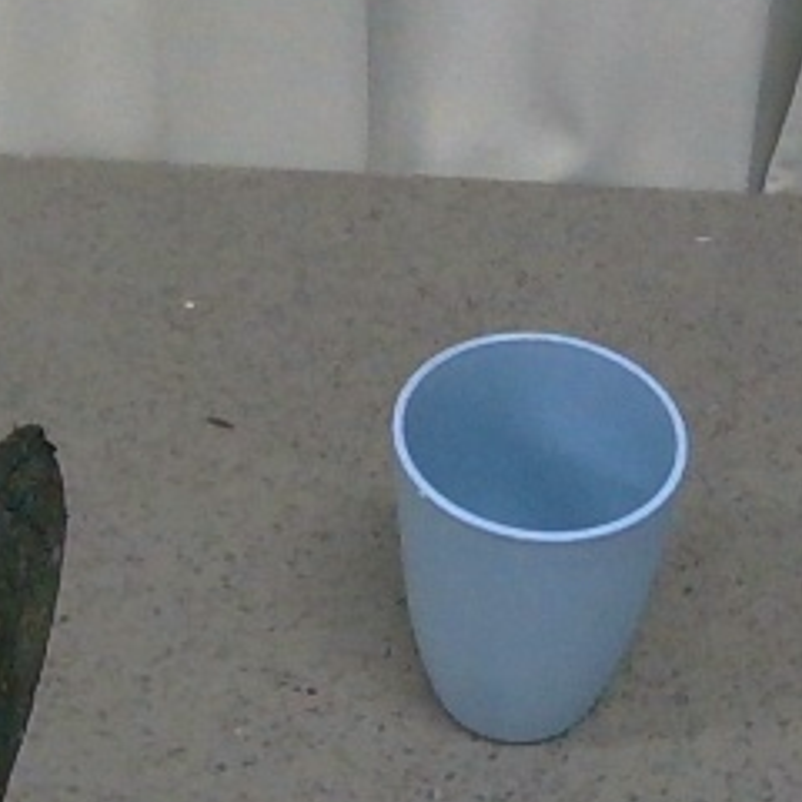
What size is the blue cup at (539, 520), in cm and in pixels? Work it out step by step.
True span ≈ 11.9 cm
Edges: (539, 335), (539, 740)
Span in the image = 740 − 335 = 405 px
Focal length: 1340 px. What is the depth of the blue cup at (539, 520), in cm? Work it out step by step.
Distance = focal length × true span / span in the image = 1340 × 11.9 / 405 = 39.4 cm
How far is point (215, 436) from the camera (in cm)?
50.5
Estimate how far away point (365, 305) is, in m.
0.577
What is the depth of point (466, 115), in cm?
65.8
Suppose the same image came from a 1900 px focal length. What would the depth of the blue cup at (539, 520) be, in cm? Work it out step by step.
Distance = focal length × true span / span in the image = 1900 × 11.9 / 405 = 55.8 cm
